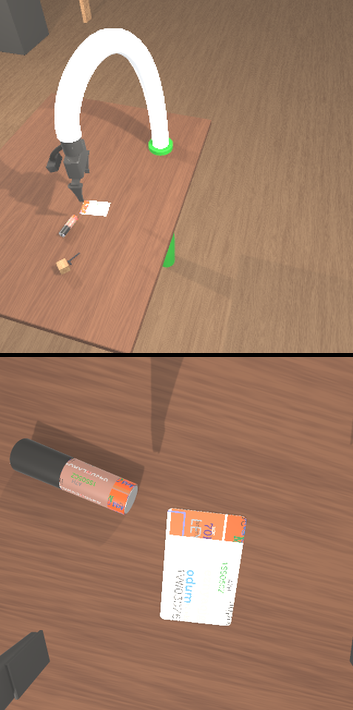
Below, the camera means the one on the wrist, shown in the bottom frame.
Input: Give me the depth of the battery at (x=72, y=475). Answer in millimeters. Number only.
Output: 167
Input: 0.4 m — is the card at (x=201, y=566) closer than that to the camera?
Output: yep
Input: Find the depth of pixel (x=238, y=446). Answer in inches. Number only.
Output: 6.6
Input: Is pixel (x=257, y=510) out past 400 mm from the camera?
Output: nope
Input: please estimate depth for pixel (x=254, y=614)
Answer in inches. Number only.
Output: 7.8
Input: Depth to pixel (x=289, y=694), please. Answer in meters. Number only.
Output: 0.213
